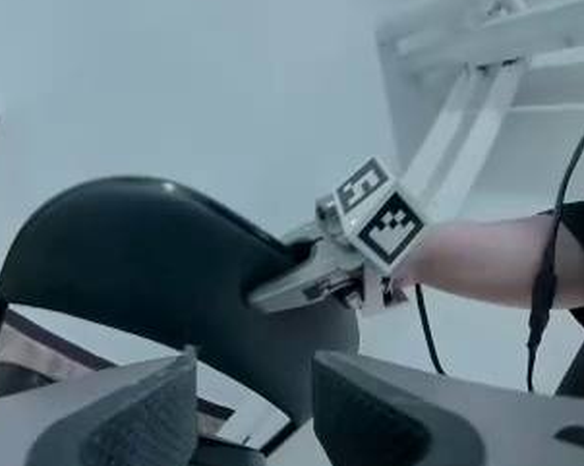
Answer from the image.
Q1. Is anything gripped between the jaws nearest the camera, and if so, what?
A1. Nothing appears to be gripped

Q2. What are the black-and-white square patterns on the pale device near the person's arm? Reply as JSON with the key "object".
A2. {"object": "fiducial markers"}

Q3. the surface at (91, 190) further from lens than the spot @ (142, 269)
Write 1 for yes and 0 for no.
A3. 0

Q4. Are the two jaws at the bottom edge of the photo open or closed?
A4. The two jaws are open, with a gap between them.

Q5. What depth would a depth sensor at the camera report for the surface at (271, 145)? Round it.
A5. Roughly 119 cm

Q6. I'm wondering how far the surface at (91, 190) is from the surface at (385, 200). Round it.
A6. Roughly 26 cm

